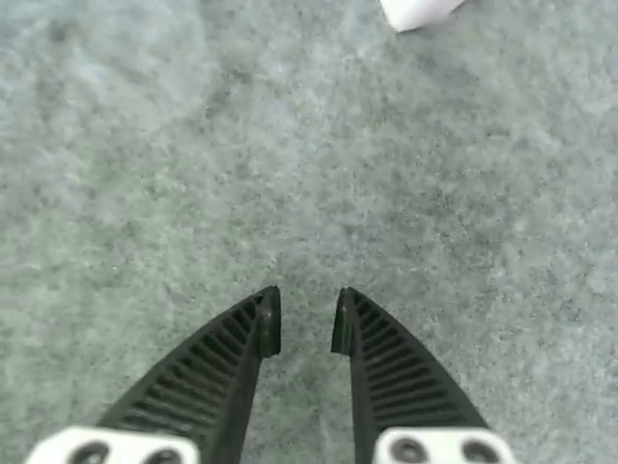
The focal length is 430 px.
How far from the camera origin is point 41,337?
0.377ft

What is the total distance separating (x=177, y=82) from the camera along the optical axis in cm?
12.4

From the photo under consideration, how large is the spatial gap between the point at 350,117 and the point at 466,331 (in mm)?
81

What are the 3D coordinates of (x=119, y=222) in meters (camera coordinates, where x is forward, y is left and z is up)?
(0.120, 0.055, 0.003)

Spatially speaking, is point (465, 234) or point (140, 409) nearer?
point (140, 409)

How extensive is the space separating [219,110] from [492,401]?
0.130 meters

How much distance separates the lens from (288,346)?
13.2 cm

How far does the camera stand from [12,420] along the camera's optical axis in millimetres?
113

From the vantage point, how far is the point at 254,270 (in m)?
0.129

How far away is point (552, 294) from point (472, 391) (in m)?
0.045

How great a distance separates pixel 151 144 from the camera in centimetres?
12.2

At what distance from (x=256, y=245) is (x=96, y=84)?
0.062 meters

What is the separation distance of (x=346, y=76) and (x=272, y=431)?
4.35 inches

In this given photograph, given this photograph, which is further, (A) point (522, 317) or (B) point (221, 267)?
(A) point (522, 317)

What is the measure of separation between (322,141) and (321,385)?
0.246 ft

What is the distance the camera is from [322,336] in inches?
5.28

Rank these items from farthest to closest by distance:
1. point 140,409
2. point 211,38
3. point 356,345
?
point 211,38 > point 356,345 > point 140,409

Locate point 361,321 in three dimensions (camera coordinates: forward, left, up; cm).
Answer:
(11.2, -1.1, -2.3)

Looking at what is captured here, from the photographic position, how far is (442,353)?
0.145m

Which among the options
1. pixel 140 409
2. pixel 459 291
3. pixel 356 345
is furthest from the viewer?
pixel 459 291

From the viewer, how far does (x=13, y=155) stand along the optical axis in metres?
0.114

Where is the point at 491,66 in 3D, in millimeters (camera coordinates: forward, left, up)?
(150, -59, 57)
